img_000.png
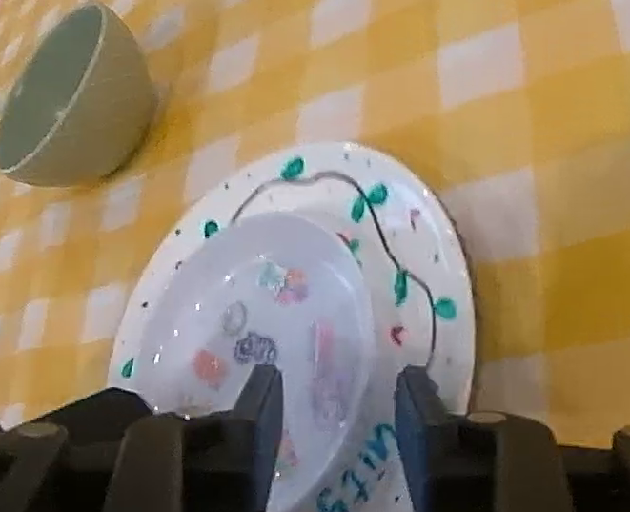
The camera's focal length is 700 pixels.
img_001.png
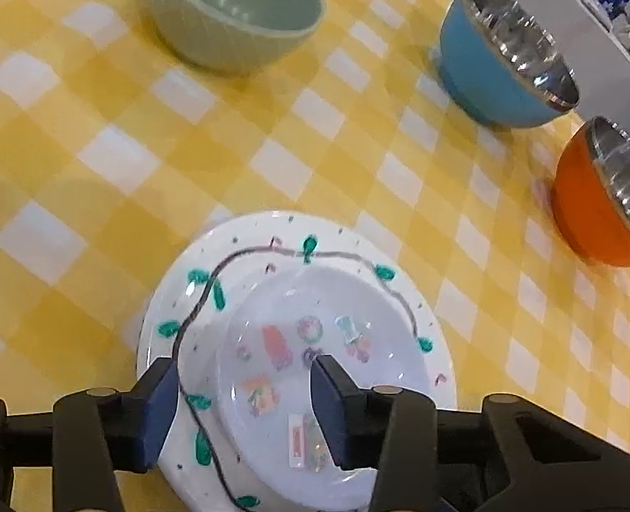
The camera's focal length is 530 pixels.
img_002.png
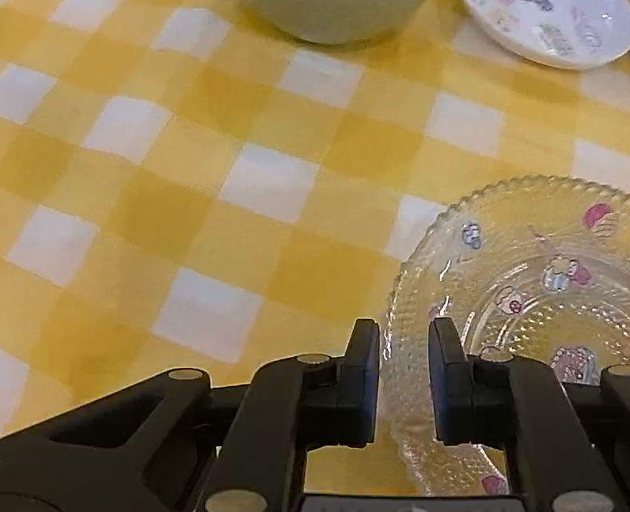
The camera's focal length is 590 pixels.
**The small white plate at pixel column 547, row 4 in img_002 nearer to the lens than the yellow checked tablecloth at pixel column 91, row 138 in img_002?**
No.

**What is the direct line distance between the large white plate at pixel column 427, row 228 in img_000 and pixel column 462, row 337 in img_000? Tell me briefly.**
It comes to 3.3 cm.

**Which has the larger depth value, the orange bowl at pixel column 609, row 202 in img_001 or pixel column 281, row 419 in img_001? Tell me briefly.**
The more distant is the orange bowl at pixel column 609, row 202 in img_001.

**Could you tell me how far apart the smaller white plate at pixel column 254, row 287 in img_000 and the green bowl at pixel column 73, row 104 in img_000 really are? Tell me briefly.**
approx 12.4 cm

